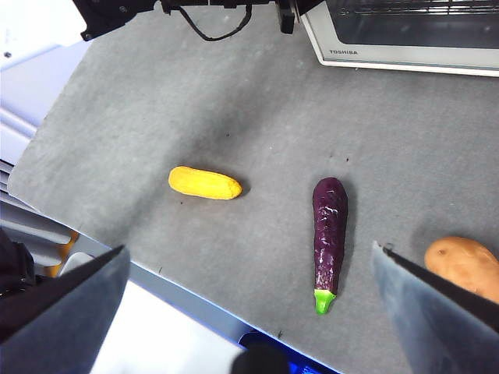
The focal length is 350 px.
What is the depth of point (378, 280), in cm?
12.9
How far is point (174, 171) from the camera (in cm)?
56.4
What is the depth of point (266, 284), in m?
0.471
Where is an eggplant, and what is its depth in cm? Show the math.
Pixel: (330, 200)
Edges: (330, 177), (330, 302)
Size in the image = 302 - 177 = 125 px
Physical size: about 15.5 cm
Depth = focal length * physical size / size in the image = 350 * 15.5 / 125 = 43.4 cm
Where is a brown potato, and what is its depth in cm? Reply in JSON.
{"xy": [460, 260], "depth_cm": 33.9}
